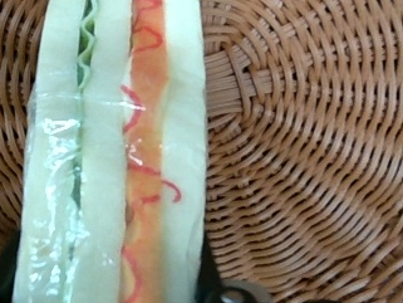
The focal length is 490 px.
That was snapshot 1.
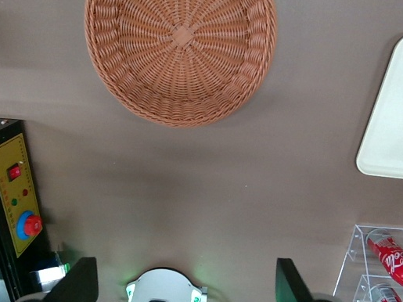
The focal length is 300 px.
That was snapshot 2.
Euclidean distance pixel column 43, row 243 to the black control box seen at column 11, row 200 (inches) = 6.9
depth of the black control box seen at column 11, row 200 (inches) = 22.4
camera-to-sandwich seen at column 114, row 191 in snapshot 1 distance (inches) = 5.1
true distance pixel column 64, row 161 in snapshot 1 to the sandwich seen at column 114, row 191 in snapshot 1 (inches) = 0.6
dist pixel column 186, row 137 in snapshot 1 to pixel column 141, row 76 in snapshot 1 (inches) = 0.9
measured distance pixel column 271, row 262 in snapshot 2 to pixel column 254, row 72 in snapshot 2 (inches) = 17.9
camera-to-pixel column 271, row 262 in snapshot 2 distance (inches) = 27.8
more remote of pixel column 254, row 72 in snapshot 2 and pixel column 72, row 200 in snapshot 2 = pixel column 72, row 200 in snapshot 2
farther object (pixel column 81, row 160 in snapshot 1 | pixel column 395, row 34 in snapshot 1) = pixel column 395, row 34 in snapshot 1
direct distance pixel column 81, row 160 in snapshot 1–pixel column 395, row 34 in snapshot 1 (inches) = 5.5
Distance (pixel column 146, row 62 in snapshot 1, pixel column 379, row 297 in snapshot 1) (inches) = 6.1
